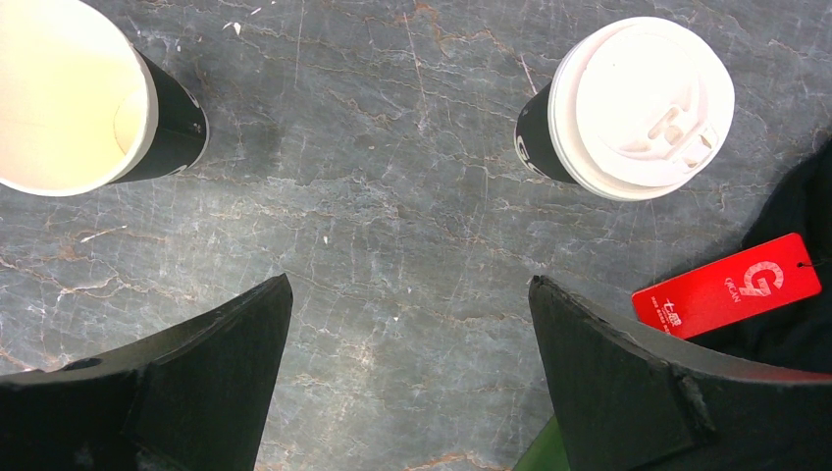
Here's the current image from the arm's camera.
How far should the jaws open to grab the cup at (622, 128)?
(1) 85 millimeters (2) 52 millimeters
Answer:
(1) 85 millimeters
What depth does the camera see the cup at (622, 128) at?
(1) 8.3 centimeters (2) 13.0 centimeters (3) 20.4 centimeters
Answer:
(3) 20.4 centimeters
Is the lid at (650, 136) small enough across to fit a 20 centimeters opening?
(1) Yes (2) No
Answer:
(1) Yes
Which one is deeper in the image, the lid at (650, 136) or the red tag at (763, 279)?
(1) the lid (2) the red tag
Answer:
(2) the red tag
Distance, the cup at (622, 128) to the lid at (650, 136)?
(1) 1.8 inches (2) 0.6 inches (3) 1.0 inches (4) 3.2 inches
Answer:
(2) 0.6 inches
